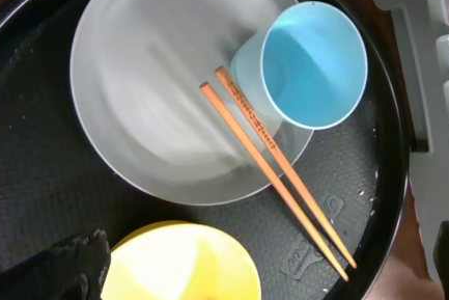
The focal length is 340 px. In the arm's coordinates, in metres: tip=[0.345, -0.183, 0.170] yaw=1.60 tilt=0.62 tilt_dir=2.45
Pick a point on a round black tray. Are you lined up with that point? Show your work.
Round black tray: pixel (32, 190)
Spot straight below the gripper: (174, 164)
Gap right in the image ≈ -0.090 m
Gap up in the image ≈ -0.013 m
Image right, in the arm's axes = (cos(yaw), sin(yaw)) = (cos(1.60), sin(1.60)) = (-0.029, 1.000)
Image up, in the arm's axes = (-sin(yaw), cos(yaw)) = (-1.000, -0.029)
Move = gap right · image right + gap up · image up = -0.090 · (-0.029, 1.000) + (-0.013) · (-1.000, -0.029) = (0.016, -0.090) m
Goal = tip + move = (0.345, -0.183) + (0.016, -0.090) = (0.361, -0.273) m
Length of the move = √(0.016² + (-0.090)²) = 0.091 m
Lined up (within 0.02 m)? 0.091 ≥ 0.02, so no
